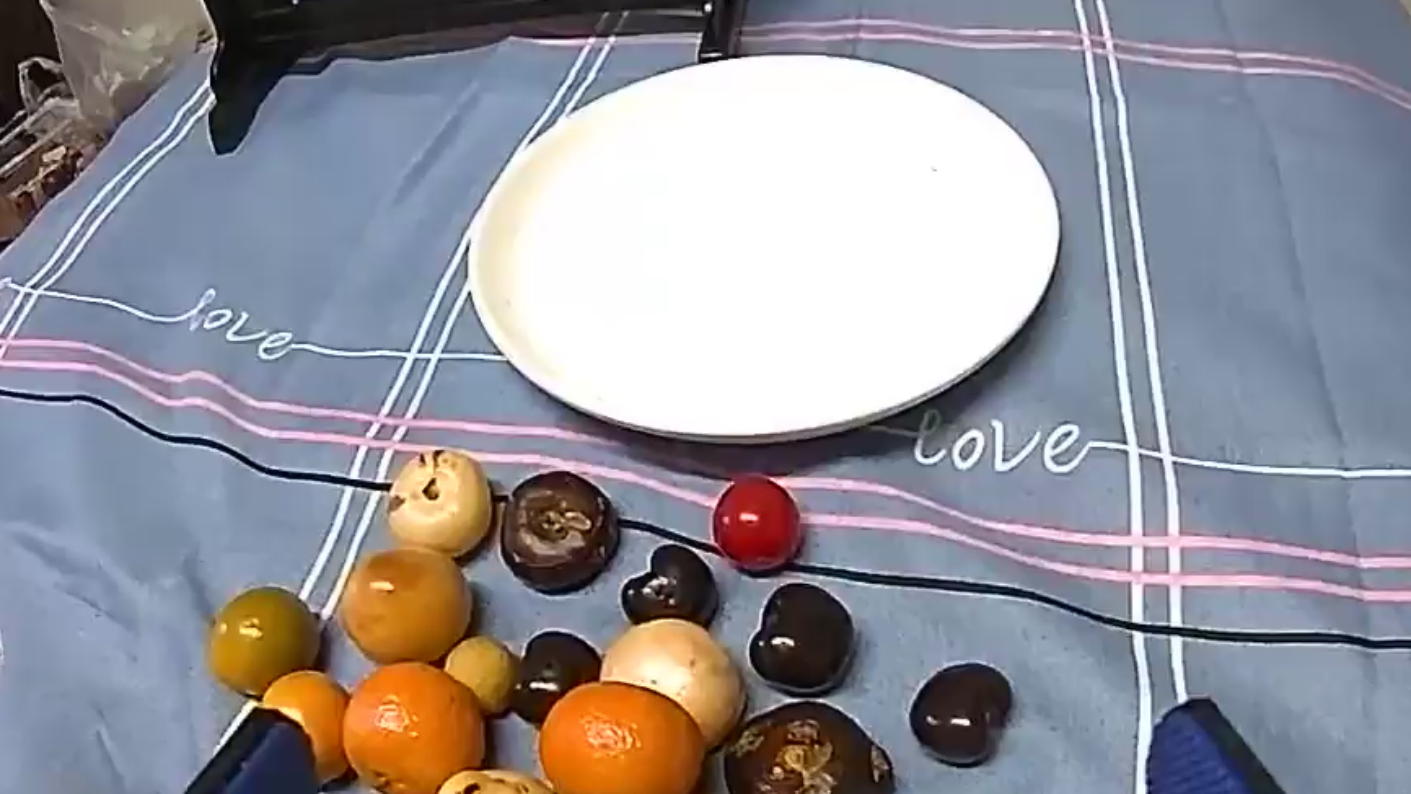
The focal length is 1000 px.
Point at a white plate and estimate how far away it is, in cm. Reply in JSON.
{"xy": [761, 248], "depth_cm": 45.2}
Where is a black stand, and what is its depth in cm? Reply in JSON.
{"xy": [272, 36], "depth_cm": 61.9}
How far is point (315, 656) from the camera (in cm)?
33.6
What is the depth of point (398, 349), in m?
0.446
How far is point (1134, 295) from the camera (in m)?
0.400
